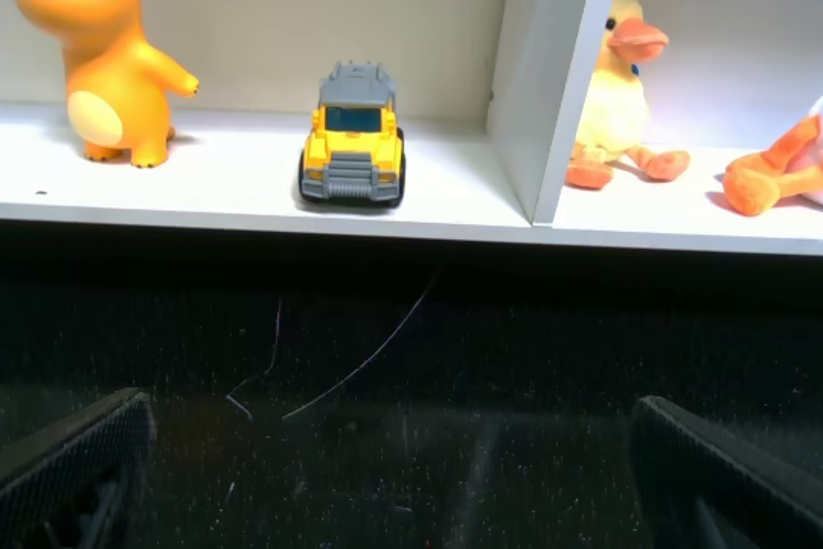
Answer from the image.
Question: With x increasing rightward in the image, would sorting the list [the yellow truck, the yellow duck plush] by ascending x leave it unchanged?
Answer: yes

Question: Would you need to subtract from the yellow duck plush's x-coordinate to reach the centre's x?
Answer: yes

